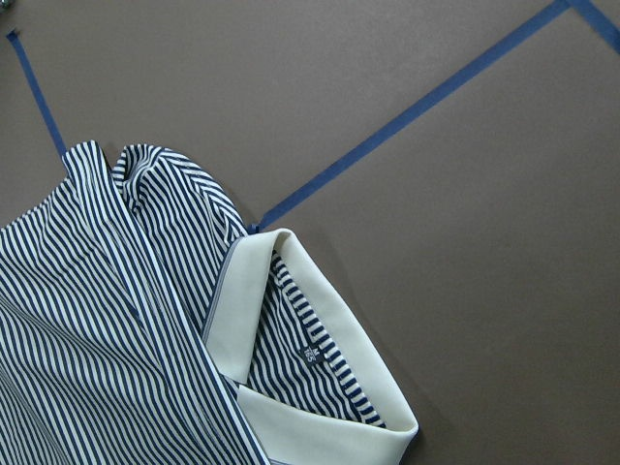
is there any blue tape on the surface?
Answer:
yes, there are strips of blue tape on it.
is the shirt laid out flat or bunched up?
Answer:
partly bunched up
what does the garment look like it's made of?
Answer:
it looks like it's made of woven fabric, maybe cotton.
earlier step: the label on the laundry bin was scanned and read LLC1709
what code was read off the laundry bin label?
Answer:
the laundry bin label read LLC1709.
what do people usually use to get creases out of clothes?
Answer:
an iron or a steamer
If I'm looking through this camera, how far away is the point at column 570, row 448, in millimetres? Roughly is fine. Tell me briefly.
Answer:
Approximately 253 mm.
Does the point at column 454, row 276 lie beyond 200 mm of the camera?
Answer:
Yes.
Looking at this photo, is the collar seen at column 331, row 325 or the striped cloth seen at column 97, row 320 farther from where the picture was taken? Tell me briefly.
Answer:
The striped cloth is further away.
